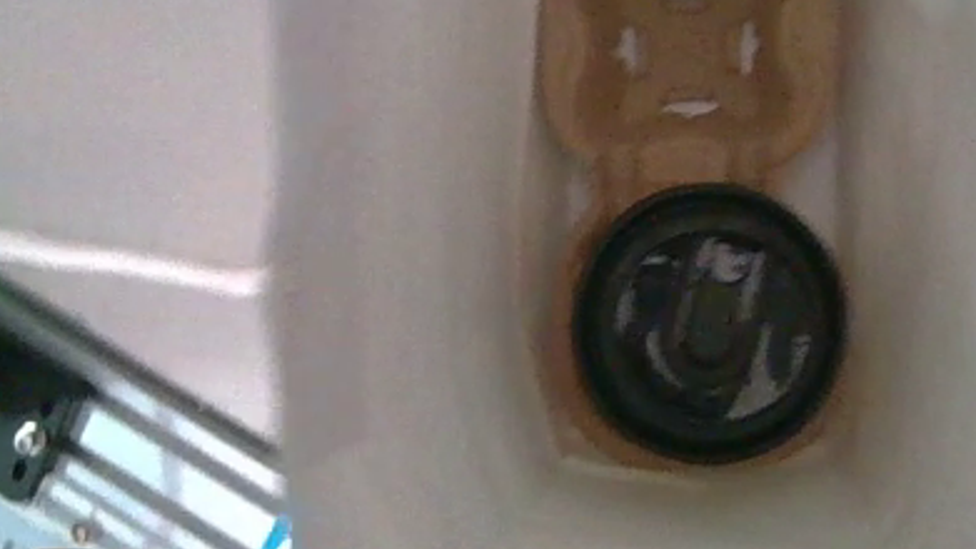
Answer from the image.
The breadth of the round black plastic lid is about 8.4 centimeters.
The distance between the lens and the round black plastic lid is 29.9 centimeters.
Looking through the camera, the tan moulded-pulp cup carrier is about 40.2 centimeters away.
